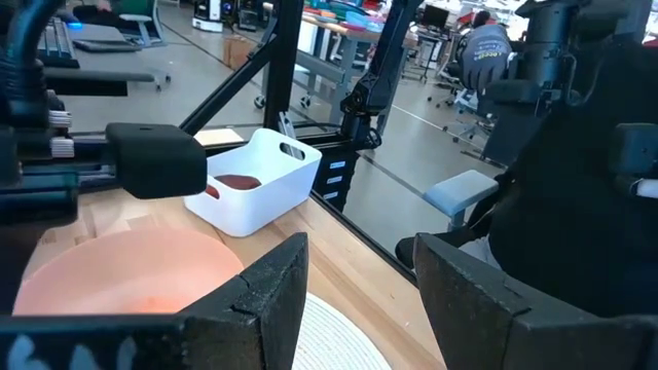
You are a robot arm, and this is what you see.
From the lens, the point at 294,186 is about 49.8 centimetres away.
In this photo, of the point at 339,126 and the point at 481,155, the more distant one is the point at 481,155.
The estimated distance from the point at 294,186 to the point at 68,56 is 61.6 centimetres.
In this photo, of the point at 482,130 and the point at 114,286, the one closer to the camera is the point at 114,286.
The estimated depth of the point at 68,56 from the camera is 70.5 centimetres.
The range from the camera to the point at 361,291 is 41.2 centimetres.
